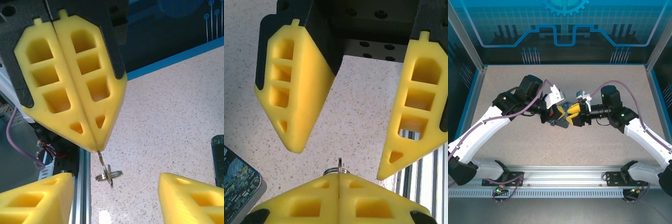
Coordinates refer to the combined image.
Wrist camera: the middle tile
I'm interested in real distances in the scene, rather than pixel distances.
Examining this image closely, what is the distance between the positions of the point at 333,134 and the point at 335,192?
1.096 feet

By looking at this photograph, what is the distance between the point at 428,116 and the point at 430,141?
10 mm

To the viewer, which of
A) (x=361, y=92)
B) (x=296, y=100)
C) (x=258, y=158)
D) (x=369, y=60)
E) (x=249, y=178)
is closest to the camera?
(x=296, y=100)

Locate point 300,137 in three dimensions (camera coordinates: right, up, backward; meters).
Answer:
(-0.019, -0.013, -0.121)

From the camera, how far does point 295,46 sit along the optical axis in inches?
4.23

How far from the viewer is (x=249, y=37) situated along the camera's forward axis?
46.9 centimetres

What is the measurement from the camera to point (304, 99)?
117 millimetres

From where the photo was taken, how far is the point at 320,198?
7.0cm

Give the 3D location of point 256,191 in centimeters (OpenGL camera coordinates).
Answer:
(-10.0, -9.9, -28.5)

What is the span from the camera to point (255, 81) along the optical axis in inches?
4.50

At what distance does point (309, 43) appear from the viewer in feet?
0.370

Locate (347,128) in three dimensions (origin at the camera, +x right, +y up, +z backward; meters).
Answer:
(0.020, -0.029, -0.417)

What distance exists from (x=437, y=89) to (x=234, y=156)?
0.279m

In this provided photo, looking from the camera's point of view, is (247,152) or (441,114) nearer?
(441,114)

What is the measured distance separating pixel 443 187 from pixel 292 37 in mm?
395

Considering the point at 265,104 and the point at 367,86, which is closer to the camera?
the point at 265,104

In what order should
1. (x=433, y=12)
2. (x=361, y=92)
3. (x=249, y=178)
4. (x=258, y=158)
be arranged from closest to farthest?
(x=433, y=12)
(x=249, y=178)
(x=258, y=158)
(x=361, y=92)

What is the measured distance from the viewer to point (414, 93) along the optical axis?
9.3cm

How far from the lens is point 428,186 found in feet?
1.289

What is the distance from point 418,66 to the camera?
0.093 metres

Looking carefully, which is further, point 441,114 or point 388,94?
point 388,94
